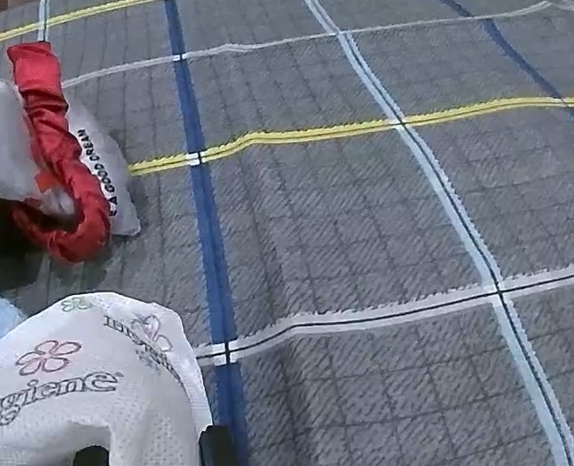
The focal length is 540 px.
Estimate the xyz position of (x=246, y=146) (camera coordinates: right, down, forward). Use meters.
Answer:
(-0.019, -0.042, 0.256)

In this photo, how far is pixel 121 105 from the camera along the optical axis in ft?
0.964

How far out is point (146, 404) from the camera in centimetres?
10.2

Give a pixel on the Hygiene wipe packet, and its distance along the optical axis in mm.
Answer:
(90, 402), 97 mm

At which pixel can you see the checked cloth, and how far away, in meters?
(419,235), 0.209 meters

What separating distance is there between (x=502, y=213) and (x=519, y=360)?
7.1 centimetres

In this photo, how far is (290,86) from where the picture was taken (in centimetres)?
29.2

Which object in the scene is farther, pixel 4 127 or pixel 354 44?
pixel 354 44

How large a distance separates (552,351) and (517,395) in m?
0.024

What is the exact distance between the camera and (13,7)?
1.326ft

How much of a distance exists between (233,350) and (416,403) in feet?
0.210

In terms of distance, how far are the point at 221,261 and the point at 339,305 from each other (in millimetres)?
50

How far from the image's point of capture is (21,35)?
0.379m

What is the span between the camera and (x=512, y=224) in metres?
0.211

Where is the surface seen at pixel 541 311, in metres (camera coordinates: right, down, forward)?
(0.095, 0.025, 0.180)

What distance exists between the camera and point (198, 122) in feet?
0.900

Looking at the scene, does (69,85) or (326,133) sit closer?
(326,133)

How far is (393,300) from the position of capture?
7.37 inches

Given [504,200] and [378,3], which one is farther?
[378,3]
